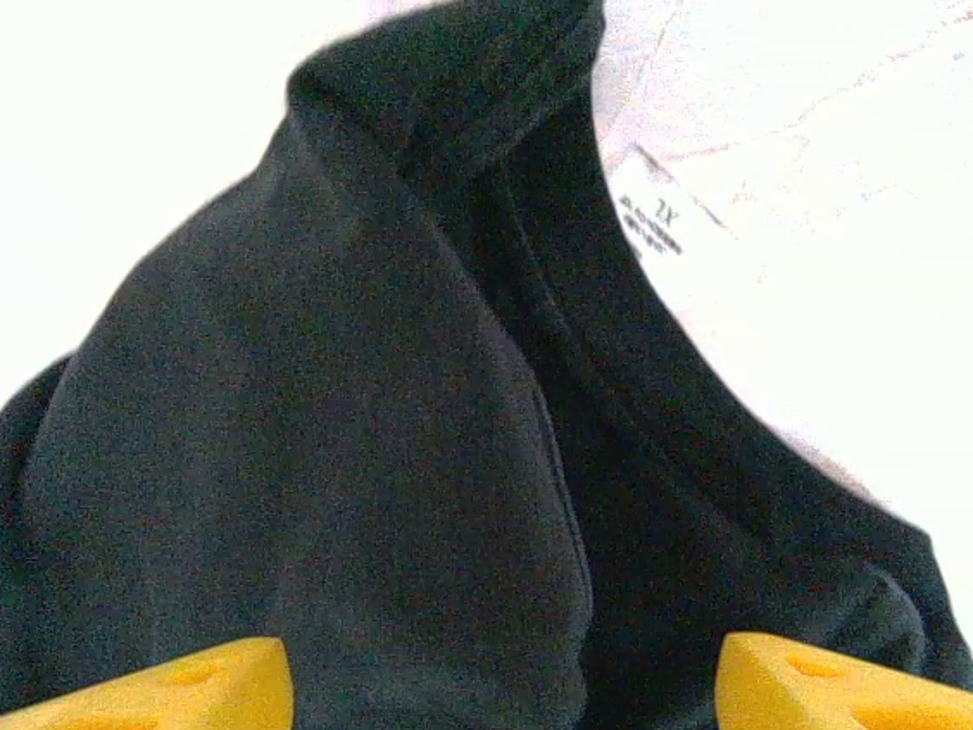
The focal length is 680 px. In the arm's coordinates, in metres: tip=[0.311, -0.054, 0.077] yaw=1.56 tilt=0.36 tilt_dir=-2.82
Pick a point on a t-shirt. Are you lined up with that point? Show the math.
T-shirt: pixel (392, 421)
Where the gripper would land: (511, 630)
Error right in the picture ≈ -0.019 m
Error up in the picture ≈ 0.033 m
Picture right, in the arm's axes = (cos(yaw), sin(yaw)) = (cos(1.56), sin(1.56)) = (0.011, 1.000)
Picture up, in the arm's axes = (-sin(yaw), cos(yaw)) = (-1.000, 0.011)
Move = error right × picture right + error up × picture up = -0.019 × (0.011, 1.000) + 0.033 × (-1.000, 0.011) = (-0.033, -0.019) m
Target = tip + move = (0.311, -0.054) + (-0.033, -0.019) = (0.278, -0.073) m
Distance to move = √((-0.033)² + (-0.019)²) = 0.038 m
Lined up (within 0.02 m)? 0.038 ≥ 0.02, so no
